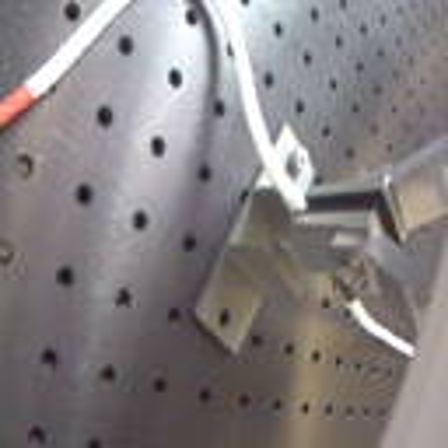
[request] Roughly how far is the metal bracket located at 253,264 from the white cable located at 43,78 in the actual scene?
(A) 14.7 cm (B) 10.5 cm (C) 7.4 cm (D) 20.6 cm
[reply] (B)
